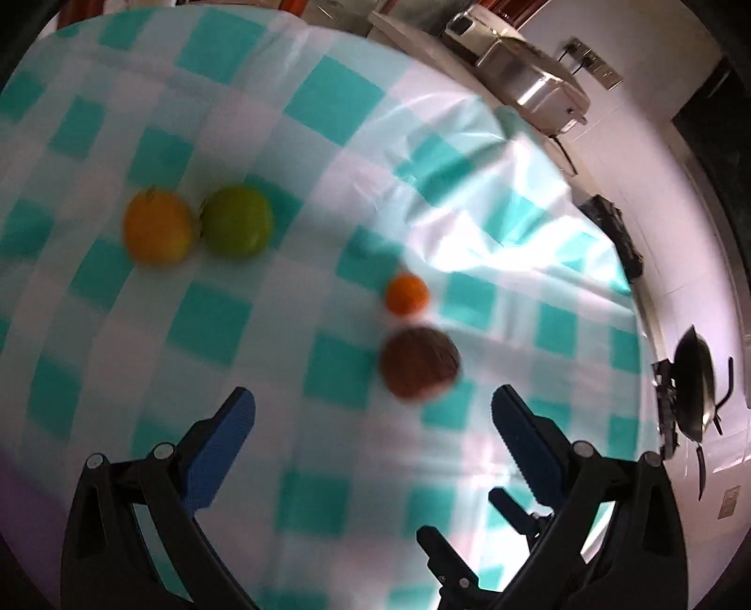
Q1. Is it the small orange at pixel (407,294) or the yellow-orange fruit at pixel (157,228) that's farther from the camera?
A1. small orange

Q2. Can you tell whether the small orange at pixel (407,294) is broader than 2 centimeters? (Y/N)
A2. Y

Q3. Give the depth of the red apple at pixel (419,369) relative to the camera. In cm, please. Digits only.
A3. 21

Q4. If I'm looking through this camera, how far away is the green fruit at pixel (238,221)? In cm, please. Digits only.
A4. 18

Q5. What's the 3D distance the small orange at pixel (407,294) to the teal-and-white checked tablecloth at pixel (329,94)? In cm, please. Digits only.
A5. 18

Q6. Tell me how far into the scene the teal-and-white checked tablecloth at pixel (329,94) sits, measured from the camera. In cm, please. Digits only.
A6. 16

